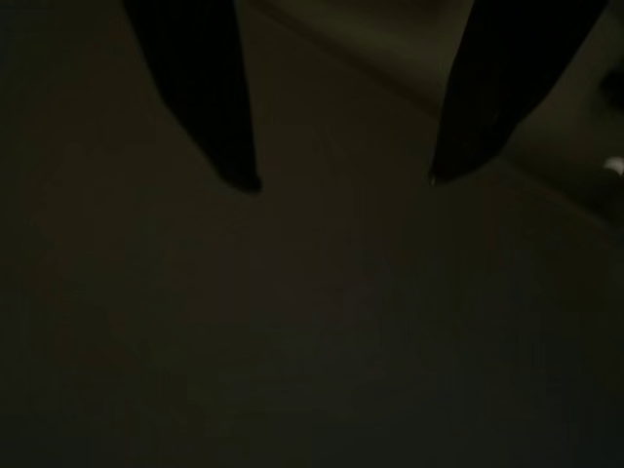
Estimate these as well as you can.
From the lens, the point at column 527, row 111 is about 6.8 centimetres away.
